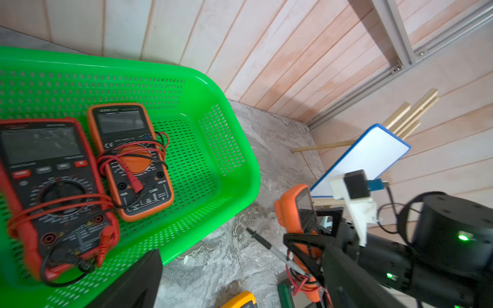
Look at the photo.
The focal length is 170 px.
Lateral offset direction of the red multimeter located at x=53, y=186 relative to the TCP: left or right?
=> left
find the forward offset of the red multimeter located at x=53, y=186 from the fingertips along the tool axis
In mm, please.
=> 92 mm
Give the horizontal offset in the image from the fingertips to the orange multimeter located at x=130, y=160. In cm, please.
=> 16.2 cm left
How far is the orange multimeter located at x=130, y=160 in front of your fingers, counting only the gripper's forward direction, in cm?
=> 16.0 cm
